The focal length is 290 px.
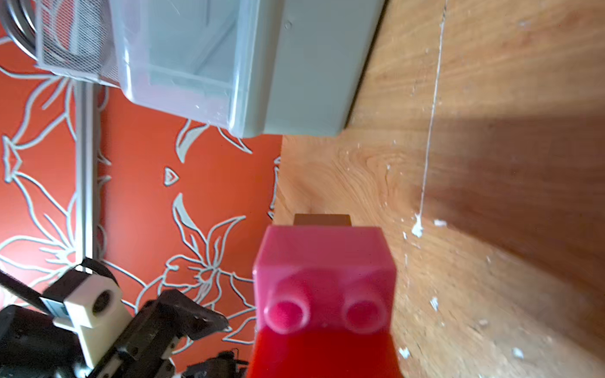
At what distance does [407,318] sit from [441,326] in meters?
0.031

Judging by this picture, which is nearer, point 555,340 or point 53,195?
point 555,340

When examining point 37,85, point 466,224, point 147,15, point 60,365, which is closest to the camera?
point 466,224

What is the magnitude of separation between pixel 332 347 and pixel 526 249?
99mm

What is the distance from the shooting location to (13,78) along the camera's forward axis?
0.603 m

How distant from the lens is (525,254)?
0.113m

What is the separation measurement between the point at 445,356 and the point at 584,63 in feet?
0.454

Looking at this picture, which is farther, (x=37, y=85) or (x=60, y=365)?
(x=37, y=85)

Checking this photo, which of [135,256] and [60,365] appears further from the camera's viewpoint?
[135,256]

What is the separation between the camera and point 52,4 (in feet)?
1.658

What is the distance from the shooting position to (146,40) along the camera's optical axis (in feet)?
0.811

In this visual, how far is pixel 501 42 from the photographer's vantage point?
0.138 meters

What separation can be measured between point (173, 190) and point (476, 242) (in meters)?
0.698

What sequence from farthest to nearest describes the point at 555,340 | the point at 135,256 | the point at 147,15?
the point at 135,256 > the point at 147,15 > the point at 555,340

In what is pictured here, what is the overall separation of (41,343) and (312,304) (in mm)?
356

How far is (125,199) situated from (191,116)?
521 mm

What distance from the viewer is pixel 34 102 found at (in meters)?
0.616

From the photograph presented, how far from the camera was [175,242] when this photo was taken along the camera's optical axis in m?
0.736

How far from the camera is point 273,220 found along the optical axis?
0.725m

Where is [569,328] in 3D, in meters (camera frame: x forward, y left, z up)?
(0.095, -0.095, -0.046)

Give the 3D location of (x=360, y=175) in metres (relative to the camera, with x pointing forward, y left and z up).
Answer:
(0.277, -0.056, 0.012)

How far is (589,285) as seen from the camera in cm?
9.1

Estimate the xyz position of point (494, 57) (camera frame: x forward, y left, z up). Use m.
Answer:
(0.141, -0.097, 0.061)
